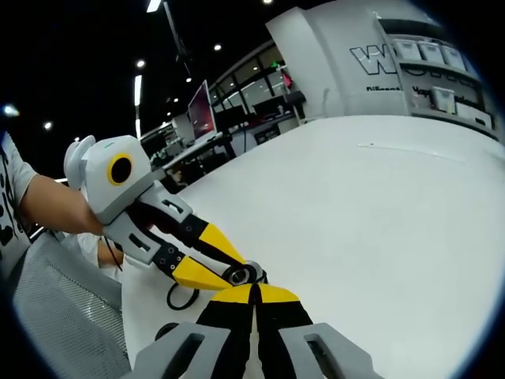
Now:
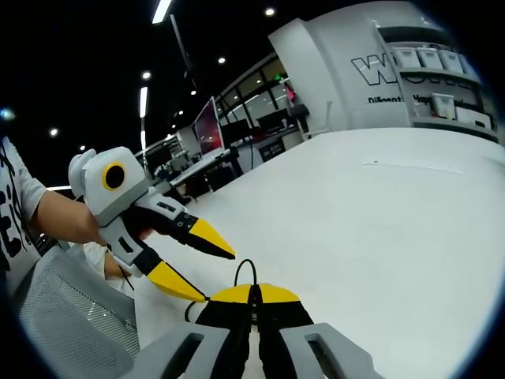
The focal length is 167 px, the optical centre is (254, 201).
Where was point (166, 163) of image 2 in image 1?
[161, 151]
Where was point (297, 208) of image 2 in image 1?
[288, 187]
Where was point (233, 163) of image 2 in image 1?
[226, 146]
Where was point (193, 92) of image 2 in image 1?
[188, 80]
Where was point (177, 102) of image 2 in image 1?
[170, 86]
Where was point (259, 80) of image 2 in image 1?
[255, 67]
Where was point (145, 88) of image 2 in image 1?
[139, 77]
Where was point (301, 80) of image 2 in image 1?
[298, 68]
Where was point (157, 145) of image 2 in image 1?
[152, 133]
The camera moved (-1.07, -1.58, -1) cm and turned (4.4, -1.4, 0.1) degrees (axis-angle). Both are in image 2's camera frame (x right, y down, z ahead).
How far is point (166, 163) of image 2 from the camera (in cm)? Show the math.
Same point in image 1: (161, 151)
Lens distortion: too large to triangulate
Depth: about 302.8 cm
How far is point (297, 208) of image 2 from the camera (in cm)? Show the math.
Same point in image 1: (288, 187)
Lens distortion: small
With the camera's turn undone = (288, 187) rotated by (-4.4, 1.4, -0.1) degrees = (292, 200)
Parallax in y = 200 - 208 = -8 px, too small to triangulate
Depth: about 29.8 cm
